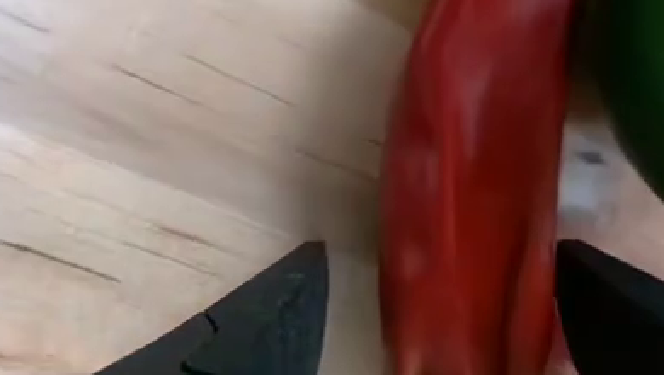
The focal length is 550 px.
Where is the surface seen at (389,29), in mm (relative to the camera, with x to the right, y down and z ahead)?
(10, -28, 95)

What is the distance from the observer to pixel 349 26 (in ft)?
0.309

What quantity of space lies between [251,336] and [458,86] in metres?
0.048

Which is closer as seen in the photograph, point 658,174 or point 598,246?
point 658,174

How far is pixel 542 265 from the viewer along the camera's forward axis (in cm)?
9.3

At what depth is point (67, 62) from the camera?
91mm

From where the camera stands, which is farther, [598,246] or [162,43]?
[598,246]

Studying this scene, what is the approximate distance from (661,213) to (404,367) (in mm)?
70

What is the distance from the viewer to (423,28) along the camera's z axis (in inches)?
3.43

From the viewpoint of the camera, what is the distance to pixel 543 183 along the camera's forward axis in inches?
3.57

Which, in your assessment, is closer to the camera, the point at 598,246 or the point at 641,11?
the point at 641,11

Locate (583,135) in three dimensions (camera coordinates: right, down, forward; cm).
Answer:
(5.1, -1.1, 10.7)

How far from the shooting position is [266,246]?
107 mm

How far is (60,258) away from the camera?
10.3cm

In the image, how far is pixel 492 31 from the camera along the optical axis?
0.279 ft

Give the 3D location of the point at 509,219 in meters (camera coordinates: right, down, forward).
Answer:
(0.030, 0.005, 0.091)

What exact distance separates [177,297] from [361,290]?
0.035 m

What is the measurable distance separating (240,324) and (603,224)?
0.274 feet

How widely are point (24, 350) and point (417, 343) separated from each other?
72 mm

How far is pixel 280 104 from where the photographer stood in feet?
0.321

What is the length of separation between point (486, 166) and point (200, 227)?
5.2 cm
